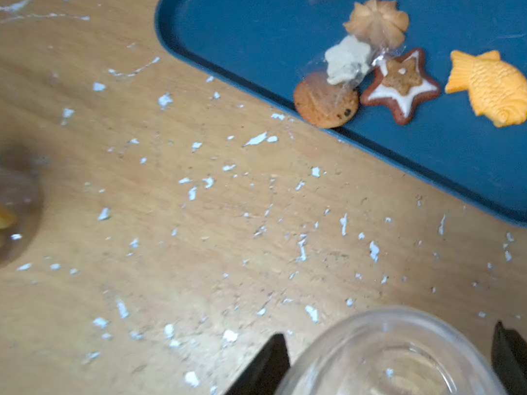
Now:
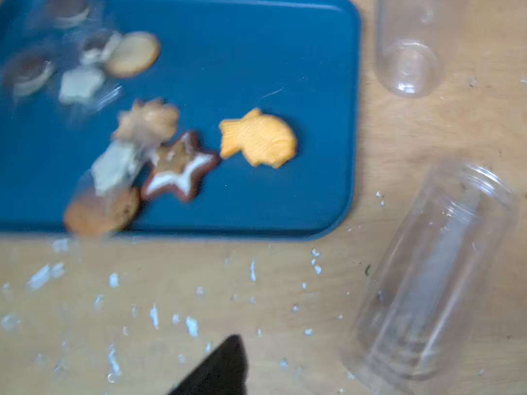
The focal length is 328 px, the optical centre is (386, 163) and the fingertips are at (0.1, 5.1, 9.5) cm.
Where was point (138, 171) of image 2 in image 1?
[365, 75]
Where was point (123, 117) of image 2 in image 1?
[356, 10]
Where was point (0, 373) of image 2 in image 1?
[216, 213]
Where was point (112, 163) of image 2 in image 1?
[346, 59]
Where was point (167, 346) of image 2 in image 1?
[349, 259]
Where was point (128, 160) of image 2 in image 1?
[361, 62]
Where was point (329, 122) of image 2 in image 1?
out of view
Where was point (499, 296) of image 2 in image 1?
out of view
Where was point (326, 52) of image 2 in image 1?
out of view
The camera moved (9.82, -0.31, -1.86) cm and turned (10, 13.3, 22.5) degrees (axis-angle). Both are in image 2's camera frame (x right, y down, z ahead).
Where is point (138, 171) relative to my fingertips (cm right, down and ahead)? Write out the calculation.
Match in image 1: (365, 75)
Lens distortion: small
With the camera's turn undone = (365, 75) rotated by (-10, -13.3, -22.5) degrees = (267, 160)
Disparity in x = 267 - 138 = 129 px
Pixels from centre = 267 - 386 = -119 px
Depth = (focal length * move right - pixels from centre * move ahead) / disparity = (328 * 9.82 - (-119) * (-1.86)) / 129 = (3220.96 - 221.34) / 129 = 2999.62 / 129 = 23.3 cm
Right of the camera ~ -17.8 cm
Down from the camera ~ 0.6 cm
From the fingertips = (right, down, depth) - fingertips = (-17.8, 0.6, 23.3) - (0.1, 5.1, 9.5) = (-17.9, -4.5, 13.8) cm
If I closed now, would that point be between the fingertips? no
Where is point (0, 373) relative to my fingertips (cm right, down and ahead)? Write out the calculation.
Match in image 1: (216, 213)
Lens distortion: small
With the camera's turn undone = (216, 213) rotated by (-10, -13.3, -22.5) degrees = (144, 381)
Disparity in x = 144 - 0 = 144 px
Pixels from centre = 144 - 386 = -242 px
Depth = (focal length * move right - pixels from centre * move ahead) / disparity = (328 * 9.82 - (-242) * (-1.86)) / 144 = (3220.96 - 450.12) / 144 = 2770.84 / 144 = 19.2 cm
Right of the camera ~ -22.7 cm
Down from the camera ~ 11.5 cm
From the fingertips = (right, down, depth) - fingertips = (-22.7, 11.5, 19.2) - (0.1, 5.1, 9.5) = (-22.8, 6.4, 9.7) cm
If I closed now, would that point be between the fingertips? no
